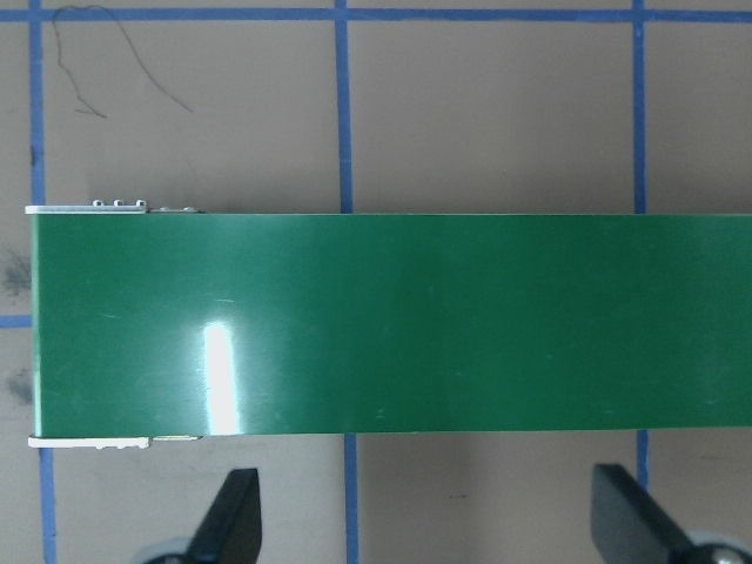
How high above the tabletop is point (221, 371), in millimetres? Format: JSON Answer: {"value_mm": 66}
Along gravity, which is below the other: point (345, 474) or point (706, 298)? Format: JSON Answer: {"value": "point (345, 474)"}
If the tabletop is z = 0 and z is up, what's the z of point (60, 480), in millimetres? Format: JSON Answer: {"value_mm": 0}
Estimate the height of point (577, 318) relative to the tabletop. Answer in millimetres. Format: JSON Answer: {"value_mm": 64}
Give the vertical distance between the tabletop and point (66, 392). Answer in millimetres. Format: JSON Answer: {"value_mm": 68}
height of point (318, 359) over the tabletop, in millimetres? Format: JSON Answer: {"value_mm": 65}
